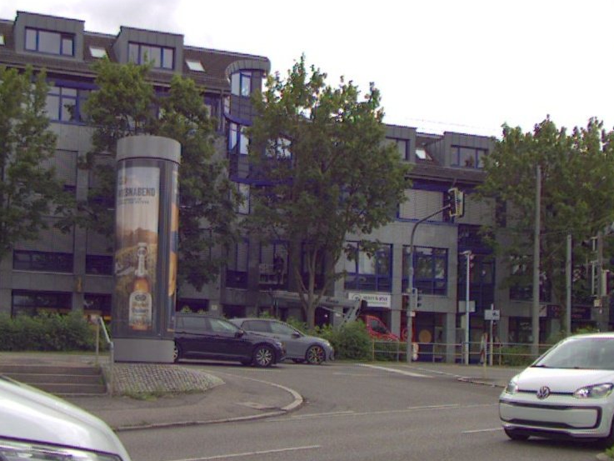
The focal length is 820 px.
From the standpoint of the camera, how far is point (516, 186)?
162 ft

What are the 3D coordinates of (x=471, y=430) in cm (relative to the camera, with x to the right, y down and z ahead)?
(225, 271, 1185)

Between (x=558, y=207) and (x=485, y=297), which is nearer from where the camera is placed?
(x=558, y=207)

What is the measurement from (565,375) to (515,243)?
42888mm

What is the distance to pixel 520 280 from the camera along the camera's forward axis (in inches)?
2112

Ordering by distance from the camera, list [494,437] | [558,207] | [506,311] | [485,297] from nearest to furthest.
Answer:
[494,437]
[558,207]
[485,297]
[506,311]

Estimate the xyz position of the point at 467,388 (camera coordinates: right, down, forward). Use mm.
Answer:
(3661, 3572, 19804)

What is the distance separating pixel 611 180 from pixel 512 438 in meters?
43.5

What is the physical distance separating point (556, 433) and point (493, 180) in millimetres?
37980

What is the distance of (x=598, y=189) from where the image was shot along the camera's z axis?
49212 mm

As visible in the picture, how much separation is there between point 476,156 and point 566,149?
686 cm

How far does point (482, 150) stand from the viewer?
50.4 meters

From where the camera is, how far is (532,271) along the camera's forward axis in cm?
4797

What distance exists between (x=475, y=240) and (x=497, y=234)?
52.7 inches

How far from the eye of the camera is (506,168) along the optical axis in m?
48.2

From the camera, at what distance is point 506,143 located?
4898cm

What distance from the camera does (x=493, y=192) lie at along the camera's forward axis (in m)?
54.0

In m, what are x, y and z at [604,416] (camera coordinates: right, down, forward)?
(3.74, 2.33, 11.16)

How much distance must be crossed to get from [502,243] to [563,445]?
38691mm

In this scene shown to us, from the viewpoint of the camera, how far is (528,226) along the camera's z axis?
5423cm

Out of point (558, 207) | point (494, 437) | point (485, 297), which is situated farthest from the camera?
point (485, 297)

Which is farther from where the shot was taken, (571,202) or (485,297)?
(485,297)
